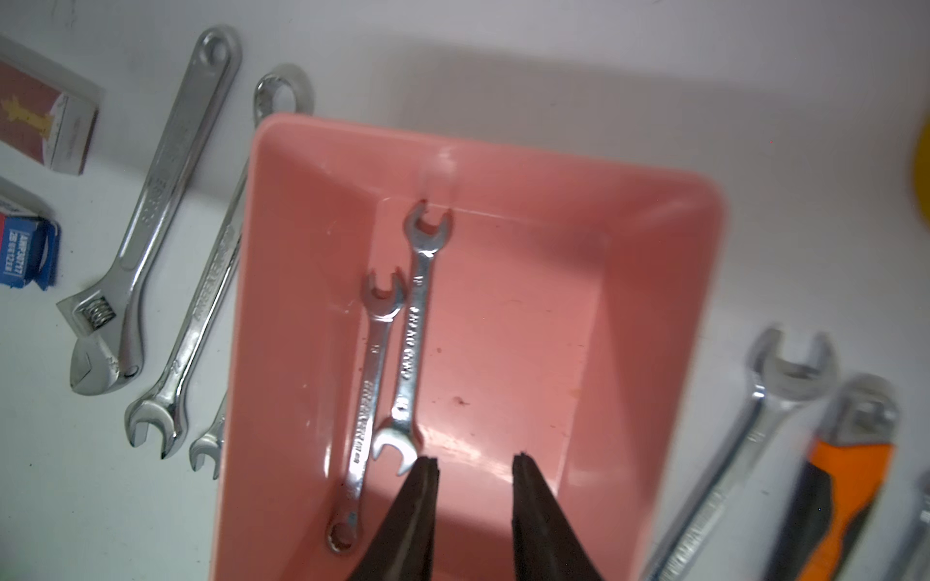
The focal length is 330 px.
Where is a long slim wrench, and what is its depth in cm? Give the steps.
Location: (101, 311)
Endpoints: (81, 393), (179, 88)
Size in pixels = √((179 - 81)² + (393 - 88)²) = 320 px
Real size ≈ 21.3 cm
Depth = focal length × real size / size in pixels = 330 × 21.3 / 320 = 22.0 cm
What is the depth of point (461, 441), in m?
0.202
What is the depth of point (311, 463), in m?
0.189
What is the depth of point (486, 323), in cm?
19.5
